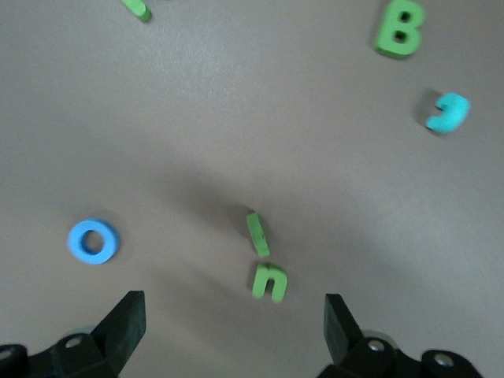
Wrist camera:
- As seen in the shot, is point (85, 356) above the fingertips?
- No.
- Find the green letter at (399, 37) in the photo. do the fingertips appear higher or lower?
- Lower.
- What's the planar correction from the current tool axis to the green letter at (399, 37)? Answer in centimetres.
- 10.9 cm right, then 16.3 cm up.
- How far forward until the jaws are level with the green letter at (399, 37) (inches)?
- 2.2 in.
